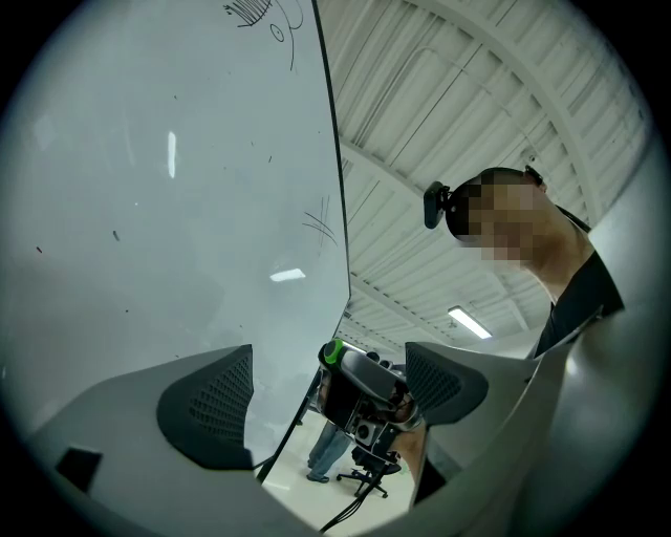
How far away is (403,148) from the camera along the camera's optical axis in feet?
3.77

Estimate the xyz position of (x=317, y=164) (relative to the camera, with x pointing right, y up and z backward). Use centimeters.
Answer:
(-4.0, 23.0, -31.1)

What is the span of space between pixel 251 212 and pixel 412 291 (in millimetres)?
2747

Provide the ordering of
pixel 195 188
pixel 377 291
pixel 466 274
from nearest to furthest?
pixel 195 188 → pixel 466 274 → pixel 377 291

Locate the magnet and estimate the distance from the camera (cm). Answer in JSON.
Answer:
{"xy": [331, 352], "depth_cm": 15.4}

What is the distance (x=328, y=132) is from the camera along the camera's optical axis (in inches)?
12.39

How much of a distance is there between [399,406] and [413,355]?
0.419 feet

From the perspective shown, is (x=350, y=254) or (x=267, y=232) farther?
(x=350, y=254)

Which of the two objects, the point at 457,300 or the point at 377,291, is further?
the point at 377,291

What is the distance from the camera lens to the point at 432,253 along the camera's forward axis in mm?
1825

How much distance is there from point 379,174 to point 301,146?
1.29 metres

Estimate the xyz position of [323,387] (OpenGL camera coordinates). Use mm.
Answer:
(-16, -156, -178)

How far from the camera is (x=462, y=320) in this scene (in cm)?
183.8

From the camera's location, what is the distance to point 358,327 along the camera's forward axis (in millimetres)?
4474

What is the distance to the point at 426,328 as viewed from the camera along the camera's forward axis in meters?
3.04

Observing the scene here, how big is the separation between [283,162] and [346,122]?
4.869 ft

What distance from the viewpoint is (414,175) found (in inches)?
50.94

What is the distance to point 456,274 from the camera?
6.143 ft
